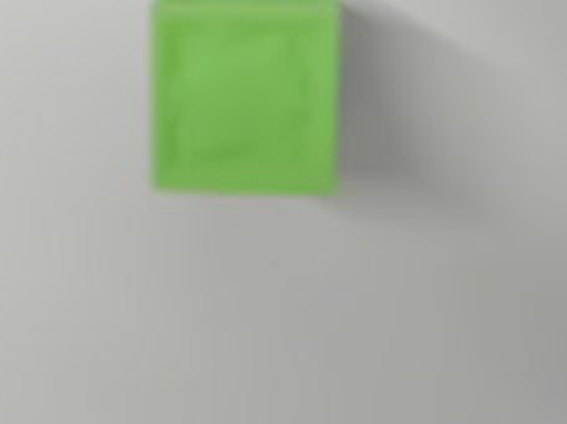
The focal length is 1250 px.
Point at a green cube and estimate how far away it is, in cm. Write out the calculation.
Position in the image: (242, 55)
Endpoints: (154, 89), (336, 89)
Span in pixels = 336 - 154 = 182 px
Actual span ≈ 5.3 cm
Depth = focal length · actual span / span in pixels = 1250 · 5.3 / 182 = 36.4 cm
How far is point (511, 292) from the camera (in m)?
0.479
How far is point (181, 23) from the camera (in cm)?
35.3
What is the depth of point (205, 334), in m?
0.485
